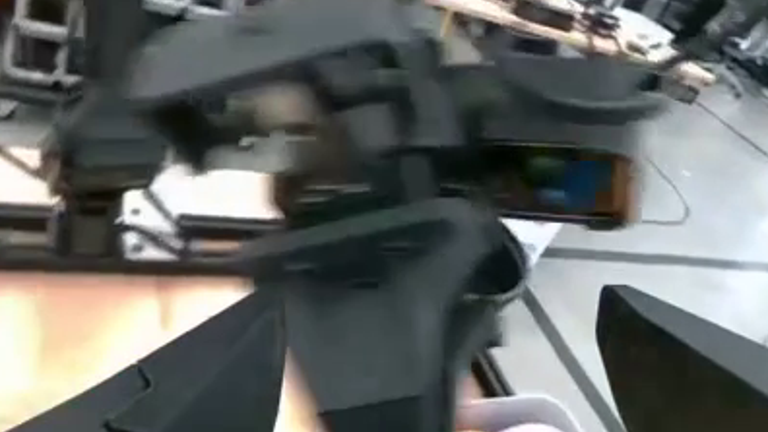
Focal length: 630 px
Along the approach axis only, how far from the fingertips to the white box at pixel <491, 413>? Approximately 31.4 cm
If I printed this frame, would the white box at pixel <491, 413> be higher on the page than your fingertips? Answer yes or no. No
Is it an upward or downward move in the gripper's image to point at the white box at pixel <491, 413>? Down
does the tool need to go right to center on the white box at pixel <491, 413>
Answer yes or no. Yes
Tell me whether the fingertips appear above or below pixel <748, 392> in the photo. Above
